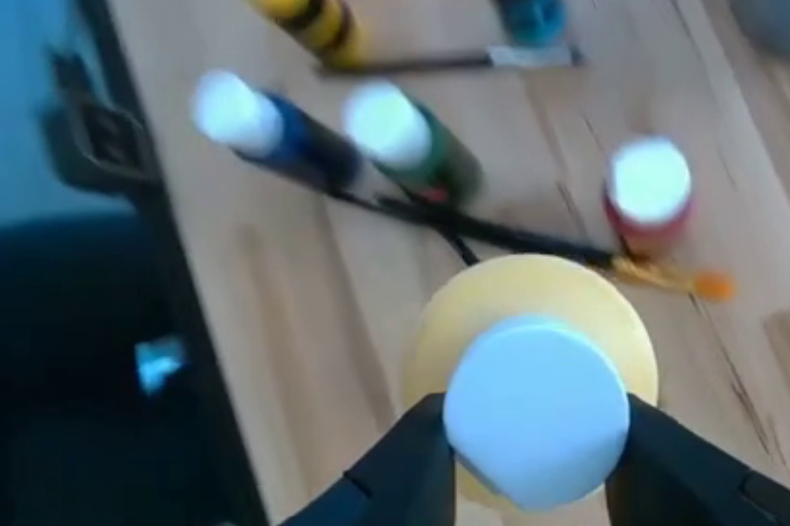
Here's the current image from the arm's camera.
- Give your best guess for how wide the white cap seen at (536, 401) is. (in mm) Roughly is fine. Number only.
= 27
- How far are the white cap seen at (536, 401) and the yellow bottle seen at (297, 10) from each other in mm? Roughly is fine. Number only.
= 278
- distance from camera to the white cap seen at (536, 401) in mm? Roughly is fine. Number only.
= 89
